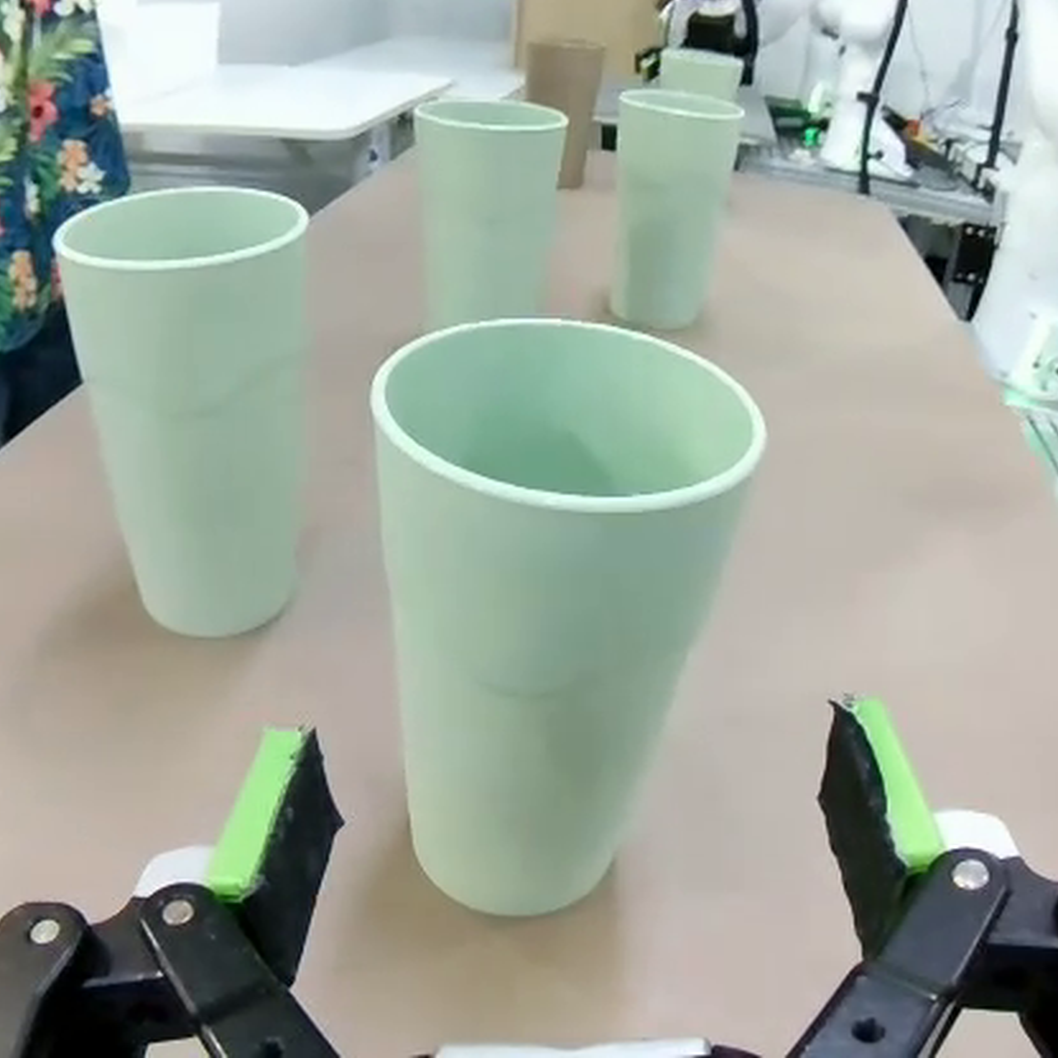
Q1. From this photo, how wide is the green cup seen at (562, 602)? Reply in plain English.
A1. The span of the green cup seen at (562, 602) from edge to edge is 0.073 m.

Q2. What's the z-distance of the green cup seen at (562, 602) from the camera? Reply in plain English.
A2. Relative to the camera, the green cup seen at (562, 602) sits at a depth of 0.180 m.

